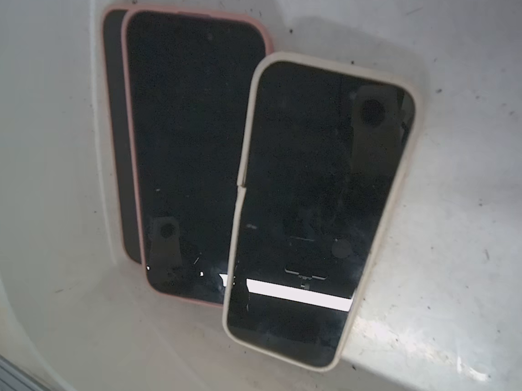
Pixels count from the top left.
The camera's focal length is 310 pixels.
Q1. How much jaw opening does the cream case require, in centimetres? Leave out the unit.
A1. 7.8

Q2. Camera-to-cream case range, in centimetres? Leave out the unit.
A2. 16.0

